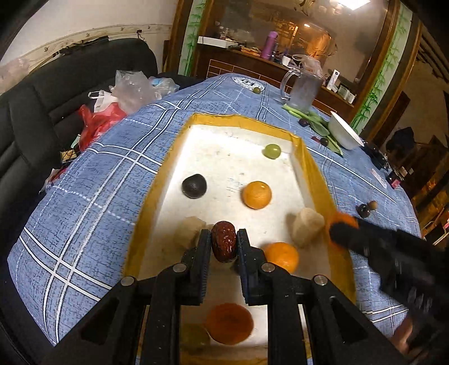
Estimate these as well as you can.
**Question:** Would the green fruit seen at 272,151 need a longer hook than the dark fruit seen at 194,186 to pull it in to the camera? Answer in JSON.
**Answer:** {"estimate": "yes"}

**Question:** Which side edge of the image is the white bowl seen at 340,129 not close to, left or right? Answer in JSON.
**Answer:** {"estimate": "left"}

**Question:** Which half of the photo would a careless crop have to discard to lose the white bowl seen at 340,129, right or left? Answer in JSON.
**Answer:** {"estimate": "right"}

